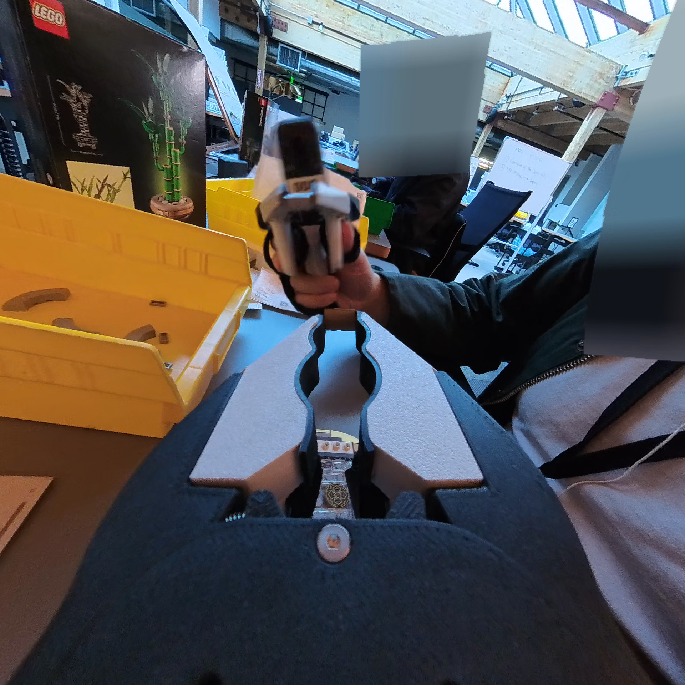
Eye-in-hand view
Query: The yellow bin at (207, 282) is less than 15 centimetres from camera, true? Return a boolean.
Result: false
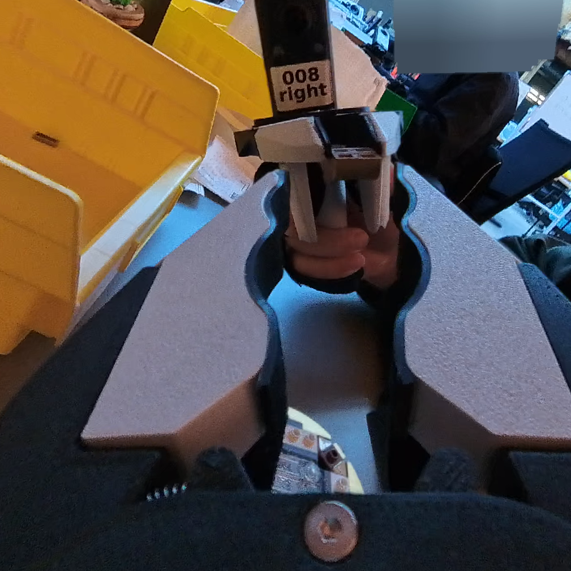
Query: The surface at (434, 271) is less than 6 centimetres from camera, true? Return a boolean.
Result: false
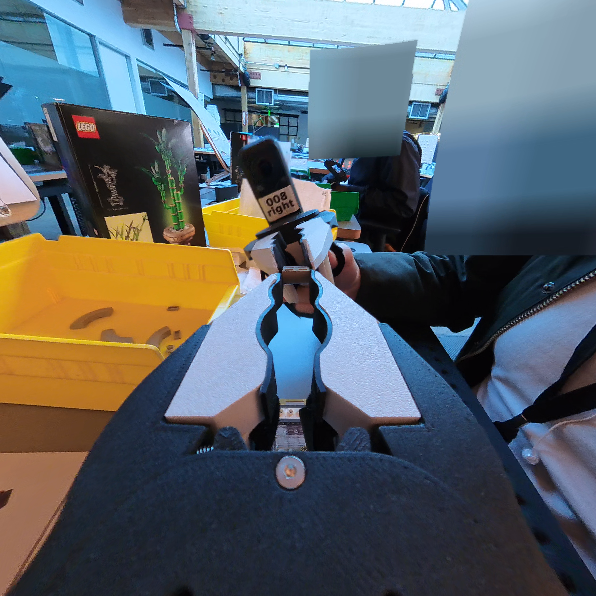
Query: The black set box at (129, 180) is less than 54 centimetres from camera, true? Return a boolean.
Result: true
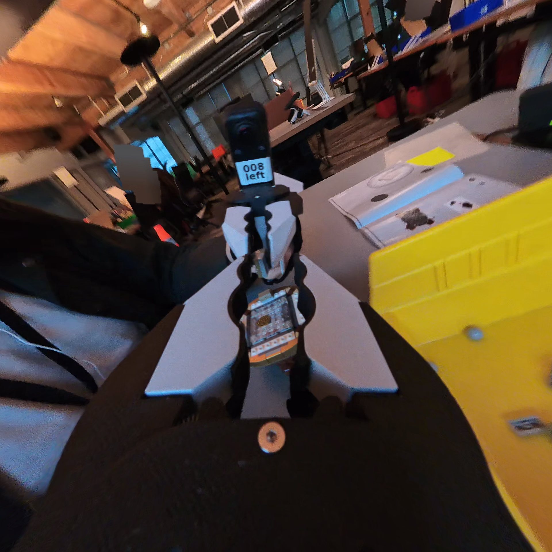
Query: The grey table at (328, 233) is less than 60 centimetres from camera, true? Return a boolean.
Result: true
